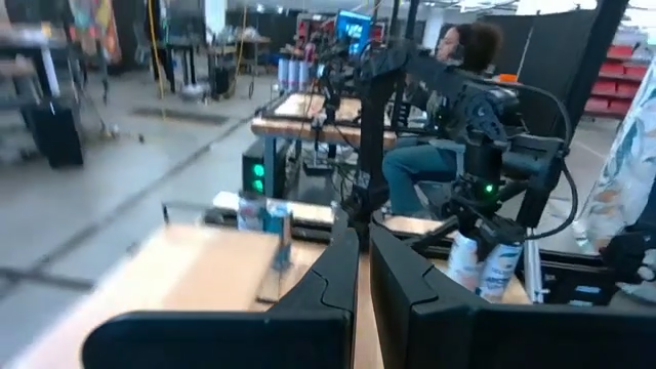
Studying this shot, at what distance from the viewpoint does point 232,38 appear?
16.278ft

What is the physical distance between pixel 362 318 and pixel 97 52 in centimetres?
523.4

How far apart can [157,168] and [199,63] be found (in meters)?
2.682

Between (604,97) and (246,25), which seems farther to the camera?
(604,97)

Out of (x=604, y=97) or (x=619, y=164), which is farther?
(x=604, y=97)

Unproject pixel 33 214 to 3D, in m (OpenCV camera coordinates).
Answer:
(-2.037, 0.190, 2.257)

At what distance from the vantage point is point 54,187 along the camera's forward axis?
2.621 metres

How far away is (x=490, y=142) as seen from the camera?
0.494 metres

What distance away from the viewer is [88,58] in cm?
429.3

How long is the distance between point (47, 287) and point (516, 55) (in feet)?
14.194

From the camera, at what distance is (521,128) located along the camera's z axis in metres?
0.485

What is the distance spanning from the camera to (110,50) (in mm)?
4353

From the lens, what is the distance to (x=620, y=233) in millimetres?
744

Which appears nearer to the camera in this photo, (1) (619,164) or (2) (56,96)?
(1) (619,164)

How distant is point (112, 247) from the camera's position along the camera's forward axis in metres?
2.029

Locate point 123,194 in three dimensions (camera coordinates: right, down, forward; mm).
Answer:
(-1638, 56, 2616)

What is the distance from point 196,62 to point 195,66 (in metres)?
0.066
